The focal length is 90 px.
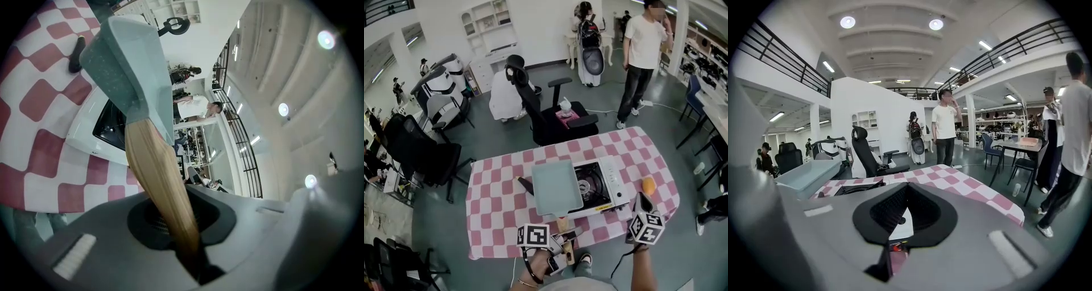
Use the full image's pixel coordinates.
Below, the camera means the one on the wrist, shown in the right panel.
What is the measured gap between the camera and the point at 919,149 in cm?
239.6

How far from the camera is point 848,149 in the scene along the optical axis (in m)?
2.514

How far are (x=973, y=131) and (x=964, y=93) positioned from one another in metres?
1.689

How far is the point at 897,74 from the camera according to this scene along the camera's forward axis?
6.335 meters

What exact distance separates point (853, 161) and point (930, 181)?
3.009 metres

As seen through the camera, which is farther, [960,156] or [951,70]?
[951,70]

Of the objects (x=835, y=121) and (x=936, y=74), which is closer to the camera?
(x=835, y=121)

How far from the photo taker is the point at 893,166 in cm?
110.2

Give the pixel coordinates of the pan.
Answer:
[807,174]

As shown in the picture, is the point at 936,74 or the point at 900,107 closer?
the point at 900,107

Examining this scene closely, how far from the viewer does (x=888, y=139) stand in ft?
10.972

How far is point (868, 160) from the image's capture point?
0.865 meters

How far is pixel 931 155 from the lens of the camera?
3.105 metres

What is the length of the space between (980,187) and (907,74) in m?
8.936

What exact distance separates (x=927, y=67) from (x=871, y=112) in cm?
607.3

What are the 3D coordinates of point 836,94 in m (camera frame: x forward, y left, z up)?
(2.520, 2.897, 1.921)

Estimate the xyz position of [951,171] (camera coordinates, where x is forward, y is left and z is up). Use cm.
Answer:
(52.7, -28.4, -19.7)

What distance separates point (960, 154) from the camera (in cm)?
283.8
